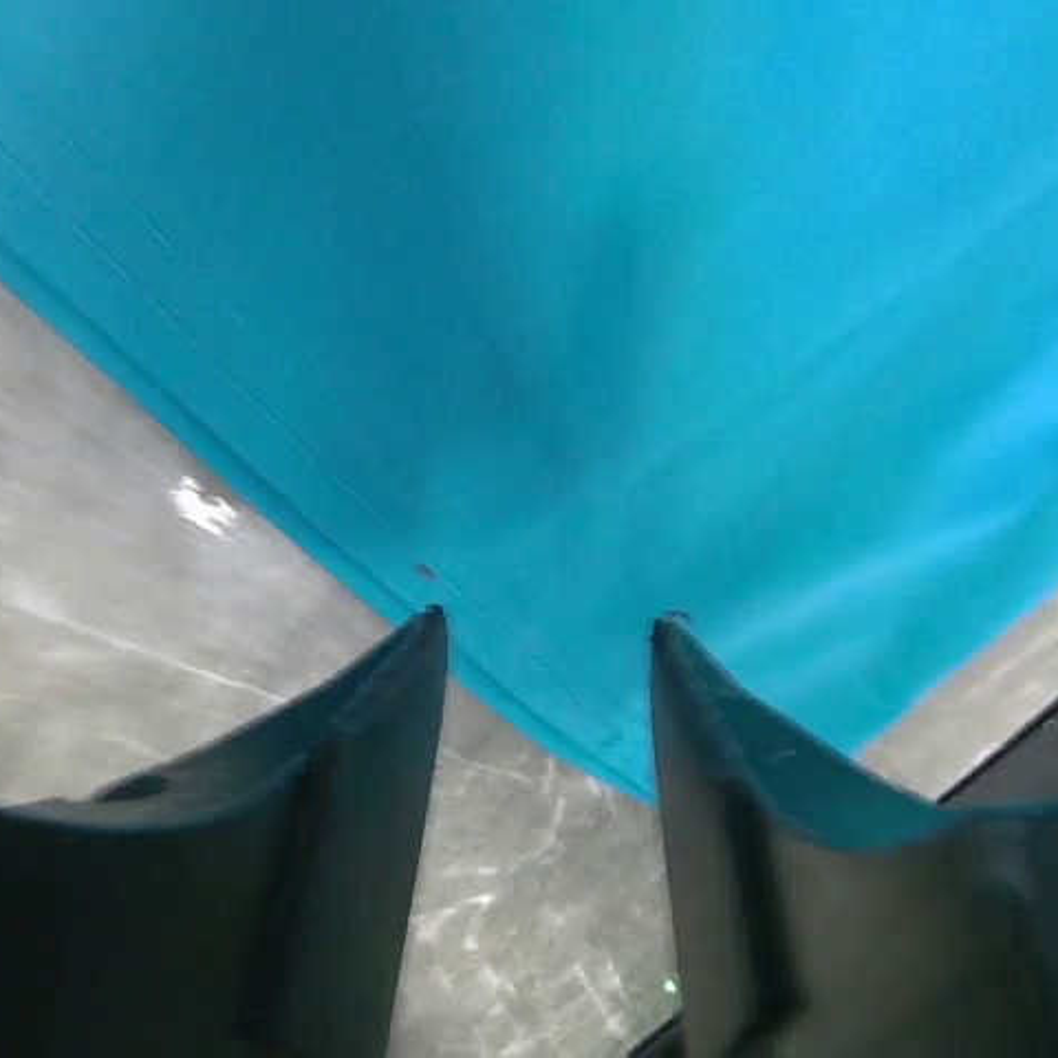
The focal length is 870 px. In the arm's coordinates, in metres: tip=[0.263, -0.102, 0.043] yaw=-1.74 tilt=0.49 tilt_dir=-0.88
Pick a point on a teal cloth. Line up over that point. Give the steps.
Teal cloth: pixel (787, 320)
Spot straight below the gripper: (498, 542)
Offset right in the picture ~ 0.062 m
Offset up in the picture ~ 0.040 m
Picture right, in the arm's axes = (cos(yaw), sin(yaw)) = (cos(-1.74), sin(-1.74)) = (-0.168, -0.986)
Picture up, in the arm's axes = (-sin(yaw), cos(yaw)) = (0.986, -0.168)
Move = offset right * picture right + offset up * picture up = 0.062 * (-0.168, -0.986) + 0.040 * (0.986, -0.168) = (0.029, -0.068) m
Target = tip + move = (0.263, -0.102) + (0.029, -0.068) = (0.292, -0.170) m
Distance to move = sqrt(0.029**2 + (-0.068)**2) = 0.074 m
Lined up before moving (within 0.02 m)? 0.074 >= 0.02, so no
